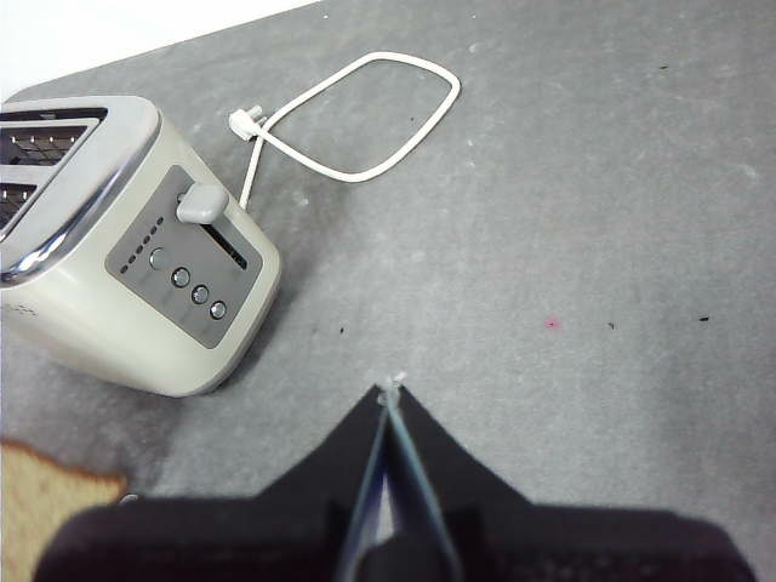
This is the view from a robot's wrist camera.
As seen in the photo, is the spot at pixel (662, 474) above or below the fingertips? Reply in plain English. In the photo, the spot at pixel (662, 474) is below the fingertips.
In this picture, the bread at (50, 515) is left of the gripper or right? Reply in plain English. Measured against the claw, the bread at (50, 515) lies left.
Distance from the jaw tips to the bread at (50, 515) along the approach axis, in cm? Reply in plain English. The approach-axis offset between the TCP and the bread at (50, 515) is 19.2 centimetres.
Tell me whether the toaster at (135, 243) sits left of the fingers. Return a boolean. True
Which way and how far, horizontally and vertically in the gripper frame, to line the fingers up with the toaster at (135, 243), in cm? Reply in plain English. The alignment correction needed for the toaster at (135, 243) in gripper coordinates is 15.7 centimetres left and 2.1 centimetres down.
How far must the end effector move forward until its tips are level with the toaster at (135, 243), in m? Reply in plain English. The approach depth from the fingertips to the toaster at (135, 243) is about 0.203 metres.
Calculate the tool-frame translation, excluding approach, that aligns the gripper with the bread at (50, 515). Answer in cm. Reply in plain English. To line the gripper up with the bread at (50, 515) in its own frame, it should move 24.8 centimetres left and 22.1 centimetres down.
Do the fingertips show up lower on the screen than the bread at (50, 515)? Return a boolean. False.
